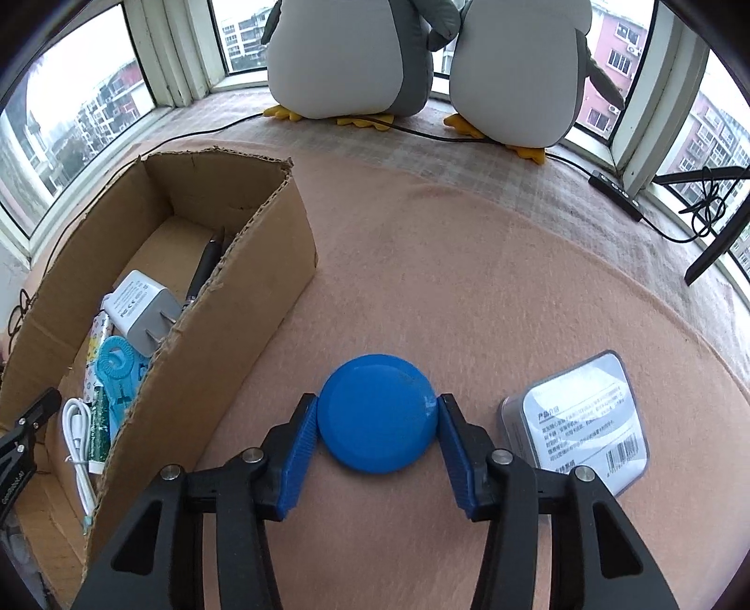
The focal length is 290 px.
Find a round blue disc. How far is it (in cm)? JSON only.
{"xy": [376, 407], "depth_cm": 10.6}
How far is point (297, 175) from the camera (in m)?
0.198
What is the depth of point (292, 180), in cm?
9.7
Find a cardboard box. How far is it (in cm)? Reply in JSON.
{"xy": [154, 217], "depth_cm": 16.9}
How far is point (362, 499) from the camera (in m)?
0.109
